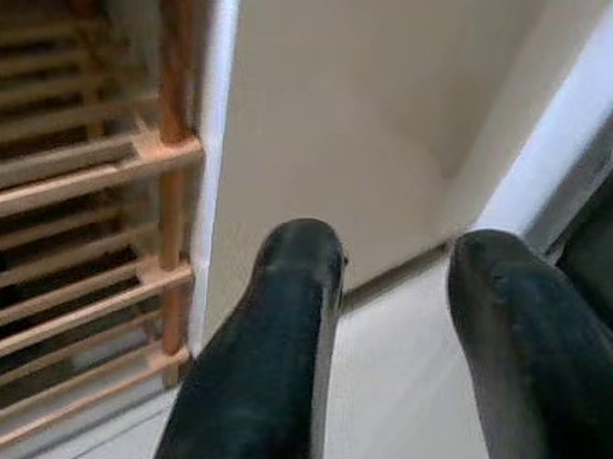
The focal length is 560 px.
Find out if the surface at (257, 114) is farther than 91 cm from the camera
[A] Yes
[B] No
[B]
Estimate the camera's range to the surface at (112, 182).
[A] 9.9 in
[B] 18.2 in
[B]
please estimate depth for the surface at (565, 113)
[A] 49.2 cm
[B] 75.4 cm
[B]
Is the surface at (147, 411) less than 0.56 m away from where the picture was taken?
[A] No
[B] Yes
[A]
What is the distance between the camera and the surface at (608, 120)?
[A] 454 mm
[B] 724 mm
[B]
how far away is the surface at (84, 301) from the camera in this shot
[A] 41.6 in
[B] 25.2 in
[B]
